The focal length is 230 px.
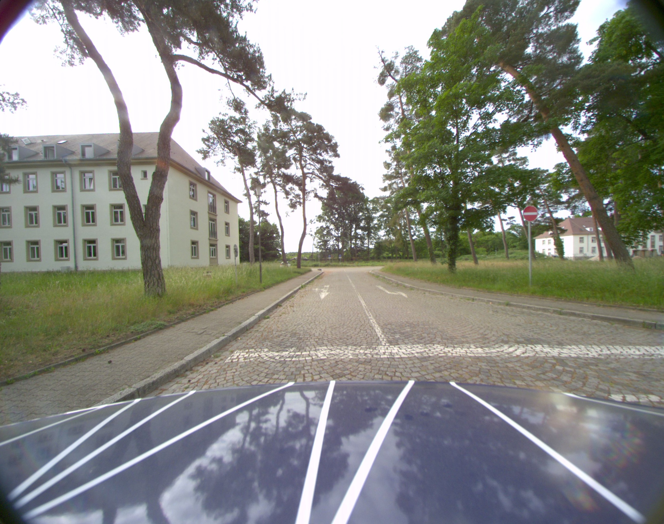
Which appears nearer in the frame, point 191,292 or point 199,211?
point 191,292

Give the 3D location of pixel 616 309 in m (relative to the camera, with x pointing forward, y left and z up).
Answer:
(6.46, -7.85, -1.24)

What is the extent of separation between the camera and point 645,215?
40.4 feet

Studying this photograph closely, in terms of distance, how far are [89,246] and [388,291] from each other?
100 feet

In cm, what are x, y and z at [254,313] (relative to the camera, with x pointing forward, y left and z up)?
(729, 245, -151)

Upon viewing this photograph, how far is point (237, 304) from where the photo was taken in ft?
28.3

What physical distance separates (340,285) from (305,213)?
1587 cm

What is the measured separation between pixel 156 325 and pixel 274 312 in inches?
127

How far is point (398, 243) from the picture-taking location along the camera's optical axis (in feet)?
133

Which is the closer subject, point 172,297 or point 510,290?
point 172,297

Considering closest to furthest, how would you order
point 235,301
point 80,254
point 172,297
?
1. point 172,297
2. point 235,301
3. point 80,254

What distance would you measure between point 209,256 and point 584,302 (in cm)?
3373

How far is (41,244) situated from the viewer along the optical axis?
25297mm

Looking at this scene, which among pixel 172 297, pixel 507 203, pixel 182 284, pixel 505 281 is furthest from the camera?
pixel 507 203

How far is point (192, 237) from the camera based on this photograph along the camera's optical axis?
27.2 meters

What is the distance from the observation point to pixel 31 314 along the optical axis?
6647 millimetres

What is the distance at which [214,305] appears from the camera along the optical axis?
780 centimetres

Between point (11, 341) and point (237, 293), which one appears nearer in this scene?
point (11, 341)

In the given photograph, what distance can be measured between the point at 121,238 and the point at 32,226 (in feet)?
31.2

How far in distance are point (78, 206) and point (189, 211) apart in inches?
391

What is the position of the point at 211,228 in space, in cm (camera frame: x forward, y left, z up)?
(3175, 1655, 490)

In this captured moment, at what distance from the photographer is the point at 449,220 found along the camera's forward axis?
45.7 ft

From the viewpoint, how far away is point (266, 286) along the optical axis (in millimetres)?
12615
